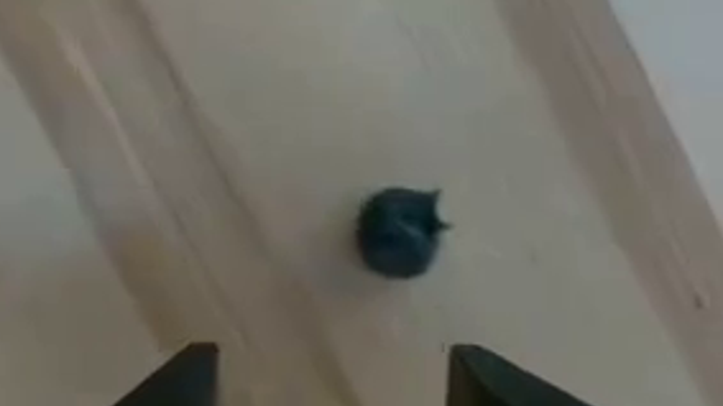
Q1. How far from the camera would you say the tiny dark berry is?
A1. 14.7 centimetres

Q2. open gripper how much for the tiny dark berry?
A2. 1.5 centimetres

